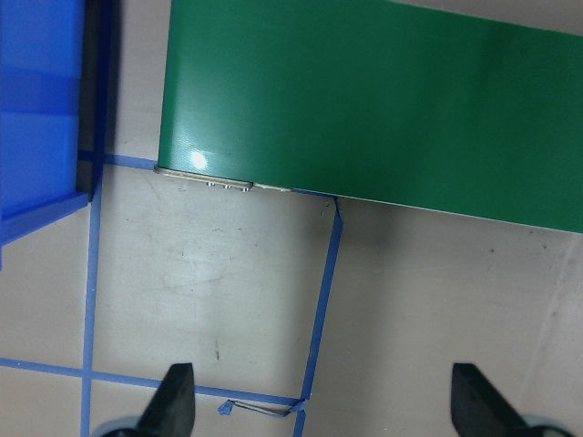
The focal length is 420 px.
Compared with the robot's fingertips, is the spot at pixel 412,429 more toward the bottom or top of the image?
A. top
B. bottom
B
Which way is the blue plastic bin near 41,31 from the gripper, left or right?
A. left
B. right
A
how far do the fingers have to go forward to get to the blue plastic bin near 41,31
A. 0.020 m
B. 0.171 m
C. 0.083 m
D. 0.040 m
B
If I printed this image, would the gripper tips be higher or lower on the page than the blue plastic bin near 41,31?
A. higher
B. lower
B
